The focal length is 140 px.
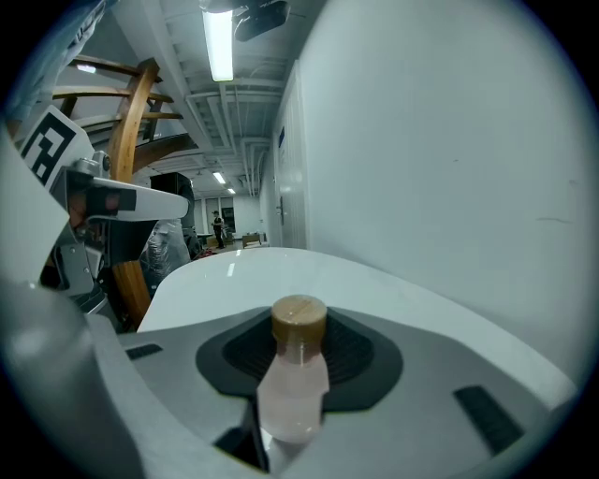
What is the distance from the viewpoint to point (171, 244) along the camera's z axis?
3.049ft

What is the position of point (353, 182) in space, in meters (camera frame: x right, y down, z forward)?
(0.159, -0.168, 0.403)

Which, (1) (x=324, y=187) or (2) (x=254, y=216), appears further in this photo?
(2) (x=254, y=216)

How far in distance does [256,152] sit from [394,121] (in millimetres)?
2392

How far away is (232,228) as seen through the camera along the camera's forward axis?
3.820 m

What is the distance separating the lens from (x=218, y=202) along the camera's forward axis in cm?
354.9

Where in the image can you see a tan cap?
[299, 318]

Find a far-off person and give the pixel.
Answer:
(217, 224)

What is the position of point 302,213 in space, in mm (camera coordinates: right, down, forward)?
(9, -146, 856)

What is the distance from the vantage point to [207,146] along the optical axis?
1.704 m

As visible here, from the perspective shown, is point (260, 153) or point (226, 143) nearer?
point (226, 143)

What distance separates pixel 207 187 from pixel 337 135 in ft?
12.675

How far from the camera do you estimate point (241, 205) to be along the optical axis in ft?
11.924

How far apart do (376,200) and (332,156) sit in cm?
26.6

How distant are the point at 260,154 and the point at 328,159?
2193 mm

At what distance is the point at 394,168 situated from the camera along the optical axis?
262 mm

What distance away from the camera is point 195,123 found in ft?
3.772

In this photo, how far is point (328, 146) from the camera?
1.603ft

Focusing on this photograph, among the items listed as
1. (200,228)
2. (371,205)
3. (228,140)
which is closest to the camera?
(371,205)
